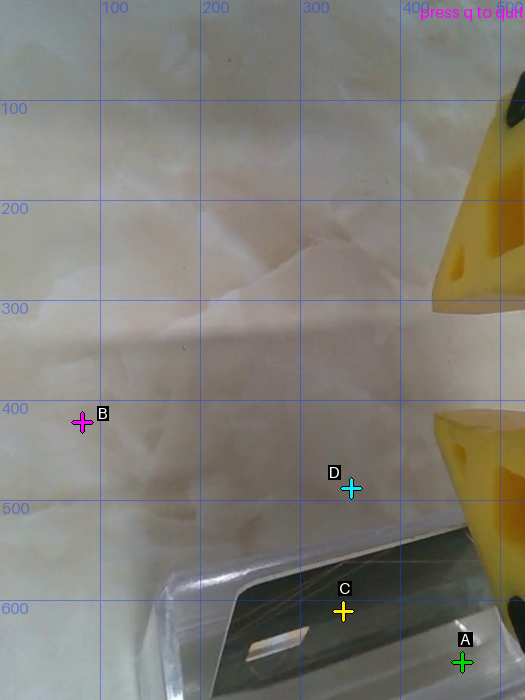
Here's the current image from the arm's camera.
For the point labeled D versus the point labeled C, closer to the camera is the point labeled C.
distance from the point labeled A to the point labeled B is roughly 12.6cm
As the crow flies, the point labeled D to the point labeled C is 3.3cm.
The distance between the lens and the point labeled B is 12.2cm.
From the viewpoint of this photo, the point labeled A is 13.5cm away.
